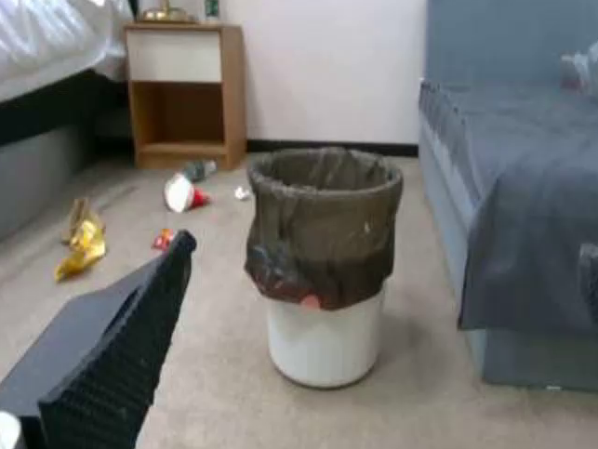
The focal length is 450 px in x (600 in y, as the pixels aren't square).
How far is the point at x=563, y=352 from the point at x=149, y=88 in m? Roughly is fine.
1.7

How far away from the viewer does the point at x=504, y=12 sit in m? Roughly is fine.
1.7

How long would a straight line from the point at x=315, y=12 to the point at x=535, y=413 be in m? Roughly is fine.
1.6

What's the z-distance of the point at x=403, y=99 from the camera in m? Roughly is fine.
2.0

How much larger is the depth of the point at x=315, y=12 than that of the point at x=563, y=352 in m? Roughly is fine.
1.3

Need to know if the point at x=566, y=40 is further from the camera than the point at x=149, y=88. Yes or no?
No.

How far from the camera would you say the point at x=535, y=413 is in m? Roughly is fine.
0.6

